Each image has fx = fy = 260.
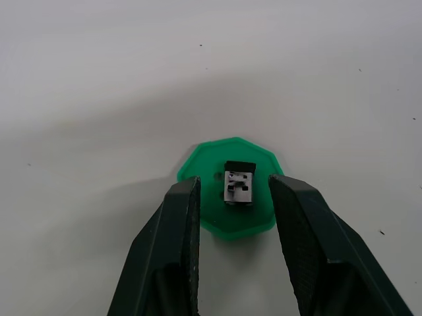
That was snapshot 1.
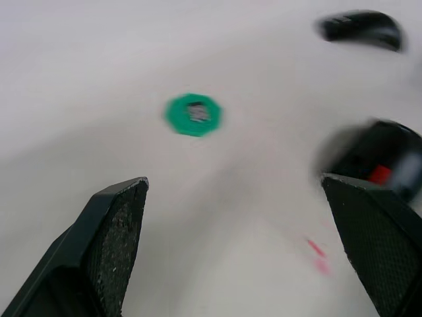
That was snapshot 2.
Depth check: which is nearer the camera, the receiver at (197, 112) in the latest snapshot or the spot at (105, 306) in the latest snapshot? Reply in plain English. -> The spot at (105, 306) in the latest snapshot is nearer.
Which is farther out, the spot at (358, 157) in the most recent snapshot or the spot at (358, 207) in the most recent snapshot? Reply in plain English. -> I'd go with the spot at (358, 157) in the most recent snapshot.
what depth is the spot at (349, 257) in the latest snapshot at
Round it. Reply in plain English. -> I'd estimate 3 inches.
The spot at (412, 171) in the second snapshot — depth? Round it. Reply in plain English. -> About 8 inches.
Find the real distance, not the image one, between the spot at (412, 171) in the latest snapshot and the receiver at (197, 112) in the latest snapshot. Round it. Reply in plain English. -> About 7 inches, straight-line.
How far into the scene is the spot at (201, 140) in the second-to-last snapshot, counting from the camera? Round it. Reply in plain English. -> I'd say 6 inches.
